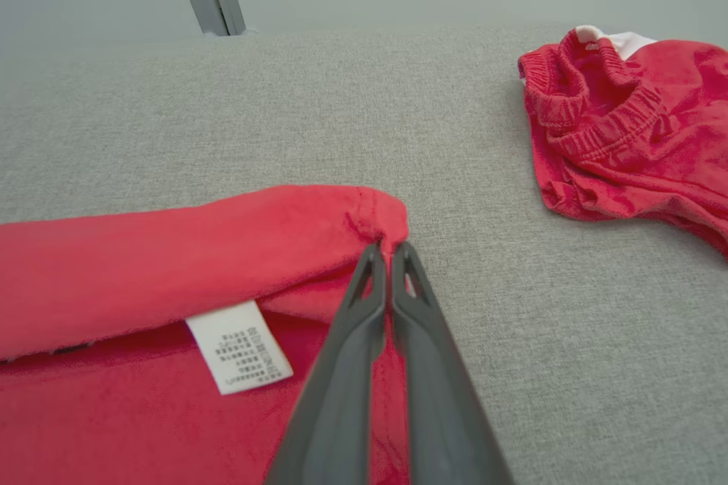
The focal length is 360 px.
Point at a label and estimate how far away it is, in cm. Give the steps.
Position in the image: (237, 347)
Endpoints: (221, 309), (259, 386)
Size in pixels = sqrt((259 - 221)^2 + (386 - 309)^2) = 86 px
True size: about 2.8 cm
Depth = focal length * true size / size in pixels = 360 * 2.8 / 86 = 11.7 cm
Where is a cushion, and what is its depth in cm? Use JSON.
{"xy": [201, 110], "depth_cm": 24.6}
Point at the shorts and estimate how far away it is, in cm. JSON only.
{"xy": [671, 145], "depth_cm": 17.5}
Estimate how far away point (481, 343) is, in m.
0.16
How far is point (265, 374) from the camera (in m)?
0.12
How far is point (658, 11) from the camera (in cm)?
60.1
